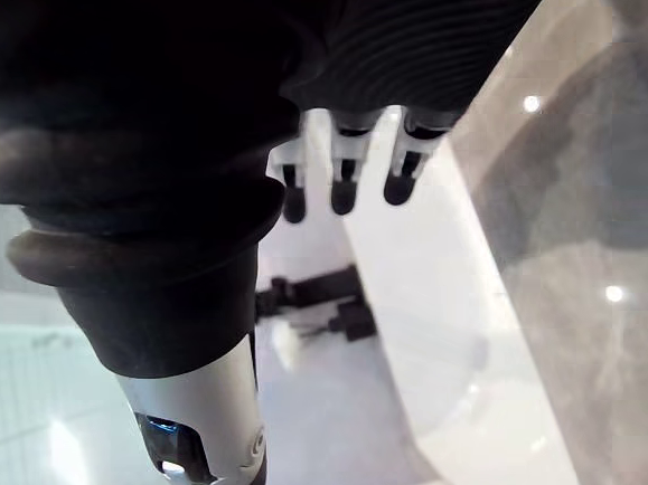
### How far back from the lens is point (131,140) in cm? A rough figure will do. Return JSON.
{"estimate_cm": 4}

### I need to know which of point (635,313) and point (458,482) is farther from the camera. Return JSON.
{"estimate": "point (458,482)"}

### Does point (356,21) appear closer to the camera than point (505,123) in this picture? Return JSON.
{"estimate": true}

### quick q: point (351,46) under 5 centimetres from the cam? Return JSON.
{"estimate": false}

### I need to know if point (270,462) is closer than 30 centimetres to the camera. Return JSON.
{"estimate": false}

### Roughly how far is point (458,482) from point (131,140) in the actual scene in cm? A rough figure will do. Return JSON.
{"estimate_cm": 41}

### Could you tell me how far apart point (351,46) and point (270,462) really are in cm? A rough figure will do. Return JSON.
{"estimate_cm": 50}

